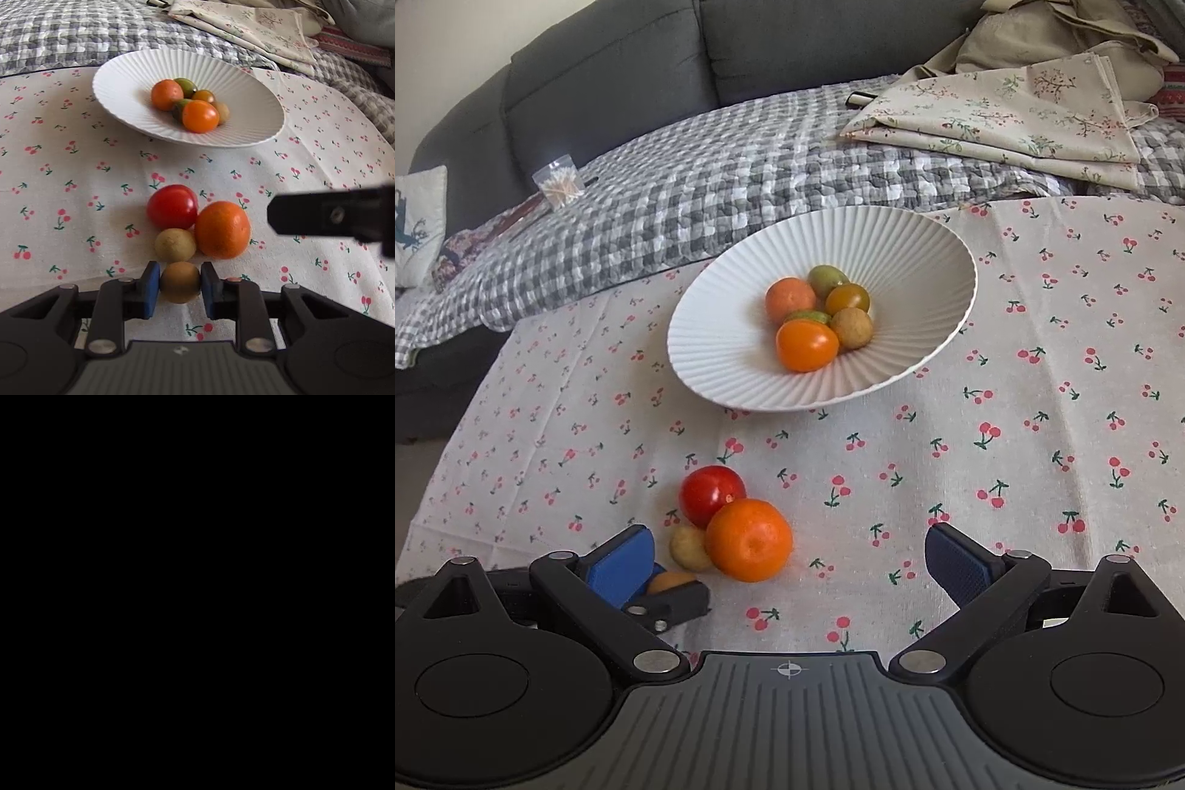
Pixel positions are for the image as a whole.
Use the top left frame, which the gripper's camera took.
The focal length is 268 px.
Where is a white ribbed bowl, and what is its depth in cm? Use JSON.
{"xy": [126, 82], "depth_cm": 28.3}
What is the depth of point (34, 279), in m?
0.160
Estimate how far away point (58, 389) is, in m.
0.042
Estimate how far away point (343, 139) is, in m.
0.343
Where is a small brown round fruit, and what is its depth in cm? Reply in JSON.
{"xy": [180, 281], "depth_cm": 13.8}
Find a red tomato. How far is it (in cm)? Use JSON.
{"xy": [172, 206], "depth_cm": 18.6}
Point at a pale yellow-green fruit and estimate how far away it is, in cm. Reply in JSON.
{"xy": [175, 245], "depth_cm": 17.3}
